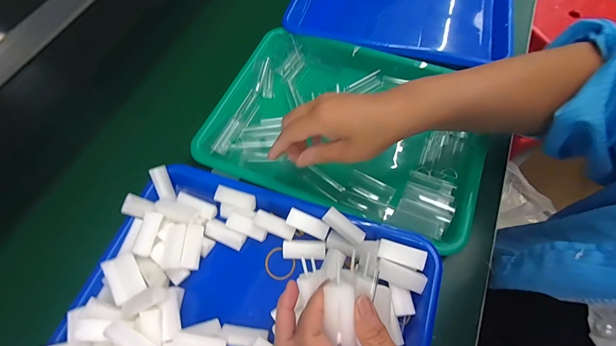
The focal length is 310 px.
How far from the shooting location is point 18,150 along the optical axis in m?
0.79

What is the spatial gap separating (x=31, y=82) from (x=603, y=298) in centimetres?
114.0

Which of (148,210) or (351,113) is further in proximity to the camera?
(148,210)

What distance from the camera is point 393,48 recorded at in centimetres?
44.9

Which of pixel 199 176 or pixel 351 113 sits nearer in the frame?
pixel 351 113

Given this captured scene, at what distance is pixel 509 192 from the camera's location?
74.1cm

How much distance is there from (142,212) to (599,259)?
0.39m

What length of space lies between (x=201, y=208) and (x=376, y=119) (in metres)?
0.22

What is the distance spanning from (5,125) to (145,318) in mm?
829

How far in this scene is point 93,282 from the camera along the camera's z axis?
0.32m

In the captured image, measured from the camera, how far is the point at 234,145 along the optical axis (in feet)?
1.28

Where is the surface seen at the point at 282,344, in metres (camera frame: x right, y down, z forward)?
(-0.018, 0.121, 0.222)

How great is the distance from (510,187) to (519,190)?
0.066ft

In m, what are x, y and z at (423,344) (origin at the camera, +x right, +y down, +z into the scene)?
(0.106, 0.157, 0.287)

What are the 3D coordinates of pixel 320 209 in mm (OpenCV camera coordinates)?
(13, 40, 340)

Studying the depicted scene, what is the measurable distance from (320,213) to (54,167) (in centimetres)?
84.2

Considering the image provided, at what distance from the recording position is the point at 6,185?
0.75 m

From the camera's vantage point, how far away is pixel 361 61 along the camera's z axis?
45.4cm

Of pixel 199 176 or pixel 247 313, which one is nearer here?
pixel 247 313

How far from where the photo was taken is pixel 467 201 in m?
0.35

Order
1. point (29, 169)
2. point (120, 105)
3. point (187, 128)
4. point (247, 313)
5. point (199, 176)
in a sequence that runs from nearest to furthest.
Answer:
1. point (247, 313)
2. point (199, 176)
3. point (29, 169)
4. point (120, 105)
5. point (187, 128)

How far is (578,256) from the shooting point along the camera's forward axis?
0.21 meters

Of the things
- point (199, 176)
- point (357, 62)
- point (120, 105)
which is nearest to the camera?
point (199, 176)
